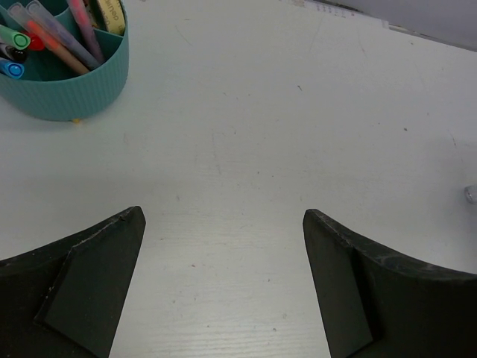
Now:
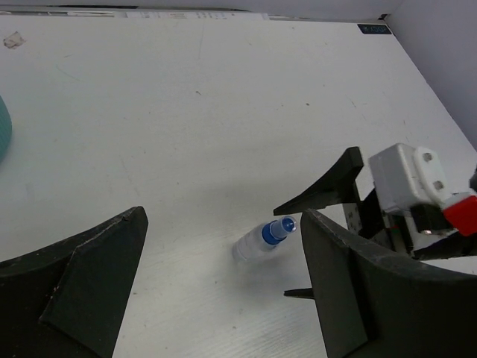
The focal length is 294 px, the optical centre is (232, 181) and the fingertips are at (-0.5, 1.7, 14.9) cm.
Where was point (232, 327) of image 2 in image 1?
[272, 329]
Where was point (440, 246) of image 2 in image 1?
out of view
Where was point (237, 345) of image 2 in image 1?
[272, 348]
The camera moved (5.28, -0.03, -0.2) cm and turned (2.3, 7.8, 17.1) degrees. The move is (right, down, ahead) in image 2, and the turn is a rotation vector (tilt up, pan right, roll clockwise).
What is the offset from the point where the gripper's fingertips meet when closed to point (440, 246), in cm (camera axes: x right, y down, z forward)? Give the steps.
Same point in image 1: out of view, so can't triangulate
Depth by eye ≈ 24.1 cm
Right of the camera ≈ 17.3 cm
Down from the camera ≈ 5.4 cm
From the fingertips = (right, down, depth) − fingertips = (17.3, 5.4, 24.1) − (-0.5, 1.7, 14.9) = (17.8, 3.7, 9.2) cm
Between the fingers? no
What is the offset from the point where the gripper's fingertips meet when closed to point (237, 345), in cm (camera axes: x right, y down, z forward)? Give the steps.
Same point in image 1: (272, 348)
Lens distortion: small
With the camera's turn undone = (272, 348) rotated by (-2.3, -7.8, -17.1) degrees = (282, 347)
Parallax in x = 282 − 237 = 45 px
Pixels from centre = 282 − 232 = 50 px
Depth = (focal length × move right − pixels from centre × move ahead) ÷ parallax = (294 × 5.28 − 50 × (-0.2)) ÷ 45 = (1552.32 − (-10)) ÷ 45 = 1562.32 ÷ 45 = 34.7 cm
Right of the camera ≈ 0.5 cm
Down from the camera ≈ 19.6 cm
From the fingertips = (right, down, depth) − fingertips = (0.5, 19.6, 34.7) − (-0.5, 1.7, 14.9) = (1.0, 17.9, 19.8) cm
Between the fingers? no
